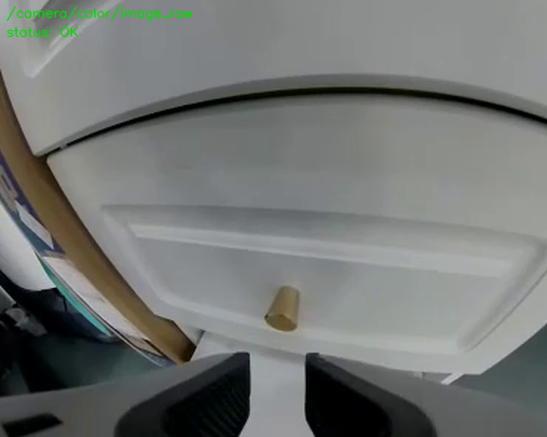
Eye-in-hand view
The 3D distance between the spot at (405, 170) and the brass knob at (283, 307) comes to 0.094 m.
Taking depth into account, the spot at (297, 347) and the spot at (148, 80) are 0.215 m apart.
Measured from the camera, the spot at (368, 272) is 0.108 m away.
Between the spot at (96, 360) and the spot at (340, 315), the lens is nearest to the spot at (340, 315).
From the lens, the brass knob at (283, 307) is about 0.121 m away.
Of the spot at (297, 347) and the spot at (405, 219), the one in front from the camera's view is the spot at (405, 219).
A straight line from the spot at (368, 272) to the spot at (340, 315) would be 0.047 m long.
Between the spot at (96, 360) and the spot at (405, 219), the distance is 0.812 m.
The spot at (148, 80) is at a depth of 0.073 m.
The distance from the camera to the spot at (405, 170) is 0.073 m.
